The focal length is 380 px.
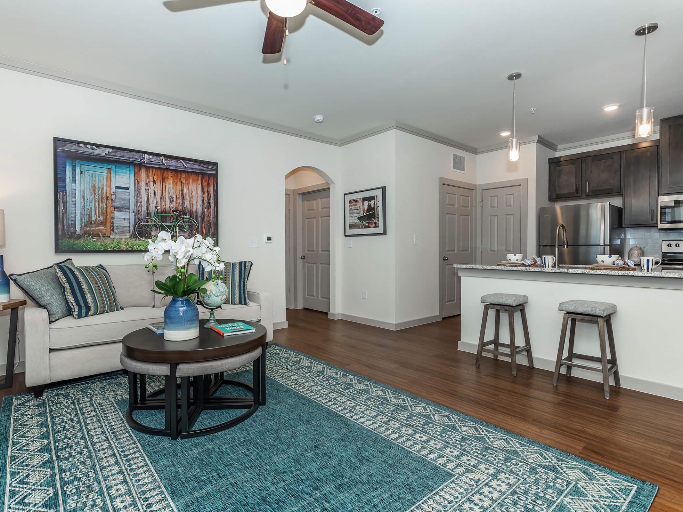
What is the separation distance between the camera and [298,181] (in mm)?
6641

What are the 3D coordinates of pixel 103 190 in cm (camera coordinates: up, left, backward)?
(62, 226, -351)

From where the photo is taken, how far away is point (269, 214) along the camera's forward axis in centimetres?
485

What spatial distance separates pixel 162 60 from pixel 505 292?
3739mm

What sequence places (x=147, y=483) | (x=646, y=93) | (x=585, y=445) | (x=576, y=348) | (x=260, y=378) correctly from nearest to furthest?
(x=147, y=483), (x=585, y=445), (x=260, y=378), (x=576, y=348), (x=646, y=93)

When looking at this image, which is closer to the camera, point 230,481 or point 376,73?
point 230,481

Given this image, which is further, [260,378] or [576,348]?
[576,348]

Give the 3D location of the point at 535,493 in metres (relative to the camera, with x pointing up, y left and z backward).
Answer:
(-1.03, -0.84, -1.68)

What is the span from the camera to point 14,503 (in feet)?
4.97

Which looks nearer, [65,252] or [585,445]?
[585,445]

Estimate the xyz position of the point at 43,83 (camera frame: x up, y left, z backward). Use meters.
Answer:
(1.53, 2.64, -3.24)

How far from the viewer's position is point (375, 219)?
514 cm

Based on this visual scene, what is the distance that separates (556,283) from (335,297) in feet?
10.1

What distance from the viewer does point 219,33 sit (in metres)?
2.84

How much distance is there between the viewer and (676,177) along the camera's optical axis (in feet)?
15.6

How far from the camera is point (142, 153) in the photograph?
3740 millimetres

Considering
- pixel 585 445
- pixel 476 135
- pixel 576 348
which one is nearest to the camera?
pixel 585 445

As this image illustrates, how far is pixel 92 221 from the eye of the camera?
345cm

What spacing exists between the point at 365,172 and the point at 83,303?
3703 millimetres

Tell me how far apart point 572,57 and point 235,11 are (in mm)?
2753

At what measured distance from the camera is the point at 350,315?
5545 millimetres

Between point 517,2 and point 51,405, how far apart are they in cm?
410

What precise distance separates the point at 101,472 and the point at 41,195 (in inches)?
103
